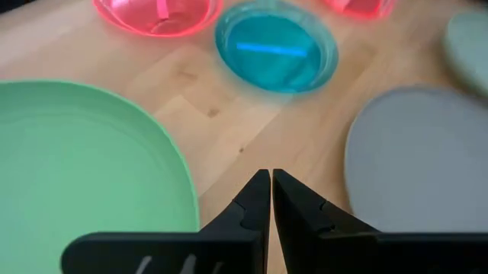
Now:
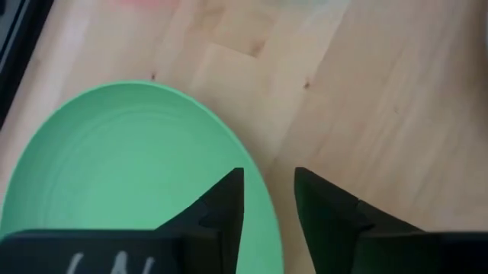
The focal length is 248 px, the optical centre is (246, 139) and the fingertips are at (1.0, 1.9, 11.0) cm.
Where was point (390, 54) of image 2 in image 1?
[296, 148]
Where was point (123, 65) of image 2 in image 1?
[95, 77]
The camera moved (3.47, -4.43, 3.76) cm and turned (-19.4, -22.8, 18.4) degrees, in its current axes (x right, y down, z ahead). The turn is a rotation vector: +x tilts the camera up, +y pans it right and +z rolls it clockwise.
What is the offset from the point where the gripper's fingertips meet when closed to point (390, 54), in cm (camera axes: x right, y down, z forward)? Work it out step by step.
Match in image 1: (296, 148)
Lens distortion: small
Without the rotation = (296, 148) rotated by (19.4, 22.8, -18.4) degrees = (406, 15)
Shift in y = 15 - 54 = -39 px
Pixels from centre = 15 - 139 = -124 px
Depth = (focal length * move down - pixels from centre * move ahead) / shift = (248 * (-4.43) - (-124) * 3.76) / (-39) = (-1098.64 - (-466.24)) / (-39) = -632.4 / (-39) = 16.2 cm
Right of the camera: about 9.5 cm
Down from the camera: about -5.7 cm
Offset = (right, down, depth) - fingertips = (9.5, -5.7, 16.2) - (1.0, 1.9, 11.0) = (8.5, -7.6, 5.2) cm
Between the fingers? no
